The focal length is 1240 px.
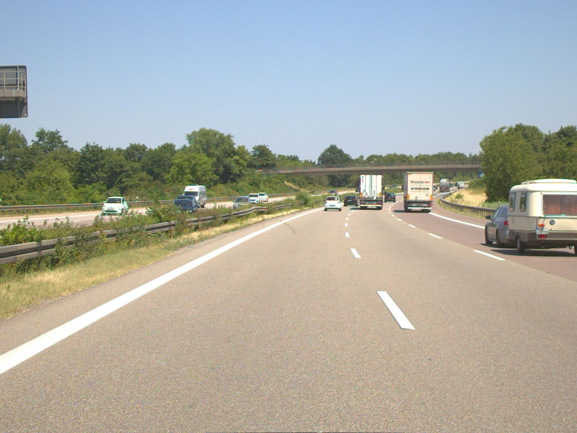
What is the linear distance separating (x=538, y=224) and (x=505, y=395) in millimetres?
25473

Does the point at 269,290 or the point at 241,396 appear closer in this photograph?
the point at 241,396

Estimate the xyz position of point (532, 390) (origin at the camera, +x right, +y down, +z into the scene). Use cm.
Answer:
(195, 138, 988)

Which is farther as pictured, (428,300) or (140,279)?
(140,279)

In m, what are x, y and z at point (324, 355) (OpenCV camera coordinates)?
(0.35, 1.35, 12.15)

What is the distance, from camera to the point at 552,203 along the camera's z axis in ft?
109

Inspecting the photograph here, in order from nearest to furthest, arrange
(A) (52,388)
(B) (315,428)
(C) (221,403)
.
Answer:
(B) (315,428) → (C) (221,403) → (A) (52,388)

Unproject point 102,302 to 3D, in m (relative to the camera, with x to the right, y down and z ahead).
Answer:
(-2.69, 1.24, 17.97)

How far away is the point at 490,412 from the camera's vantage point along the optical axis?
354 inches

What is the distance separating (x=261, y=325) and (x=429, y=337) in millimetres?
2241

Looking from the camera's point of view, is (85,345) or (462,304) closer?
(85,345)

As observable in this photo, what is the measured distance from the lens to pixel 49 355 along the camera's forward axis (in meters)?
11.9

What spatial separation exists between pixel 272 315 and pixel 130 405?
23.1 feet

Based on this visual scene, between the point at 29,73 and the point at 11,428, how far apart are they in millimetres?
61032

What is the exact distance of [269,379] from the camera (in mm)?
10409

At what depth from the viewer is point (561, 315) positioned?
16.6 metres

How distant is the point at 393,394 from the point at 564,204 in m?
24.6

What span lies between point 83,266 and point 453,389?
15.6 m

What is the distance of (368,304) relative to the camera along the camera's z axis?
17.9 m

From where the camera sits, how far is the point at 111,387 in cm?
997

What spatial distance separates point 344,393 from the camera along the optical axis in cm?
972

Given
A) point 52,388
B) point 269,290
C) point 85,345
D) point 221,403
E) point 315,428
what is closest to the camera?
point 315,428

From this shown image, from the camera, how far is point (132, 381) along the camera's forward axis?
10.2 metres
